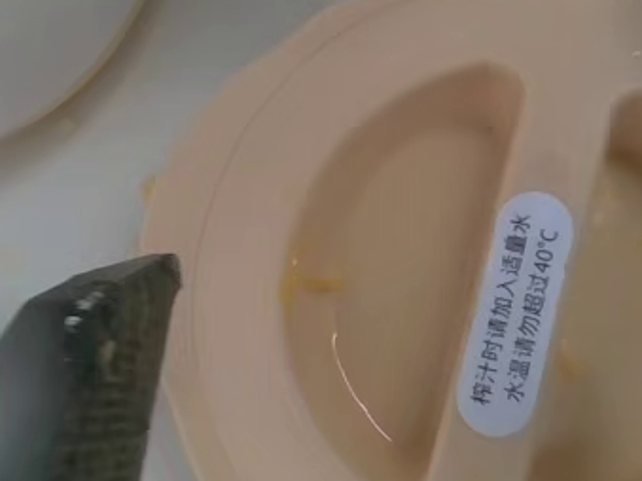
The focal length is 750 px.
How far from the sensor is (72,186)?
16.1 centimetres

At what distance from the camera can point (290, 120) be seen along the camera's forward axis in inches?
5.41

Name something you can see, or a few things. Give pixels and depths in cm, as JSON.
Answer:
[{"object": "pale lid", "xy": [536, 315], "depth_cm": 11.7}]

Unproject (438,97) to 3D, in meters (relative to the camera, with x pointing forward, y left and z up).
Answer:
(0.134, -0.021, 0.026)

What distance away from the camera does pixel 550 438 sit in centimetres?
12.3

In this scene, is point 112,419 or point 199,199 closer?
point 112,419

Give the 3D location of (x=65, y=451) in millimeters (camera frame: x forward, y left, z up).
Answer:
(66, 22, -18)

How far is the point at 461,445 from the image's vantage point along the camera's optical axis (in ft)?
0.382

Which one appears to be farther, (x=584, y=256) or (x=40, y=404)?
(x=584, y=256)

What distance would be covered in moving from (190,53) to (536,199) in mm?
81

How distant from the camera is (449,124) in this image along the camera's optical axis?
0.138 m

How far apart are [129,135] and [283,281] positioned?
0.051 m

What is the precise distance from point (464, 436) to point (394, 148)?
0.177 ft

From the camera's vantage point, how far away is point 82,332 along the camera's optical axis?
72mm

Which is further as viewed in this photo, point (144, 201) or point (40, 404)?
point (144, 201)

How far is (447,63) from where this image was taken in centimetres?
13.2

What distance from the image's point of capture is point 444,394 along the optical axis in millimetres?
129
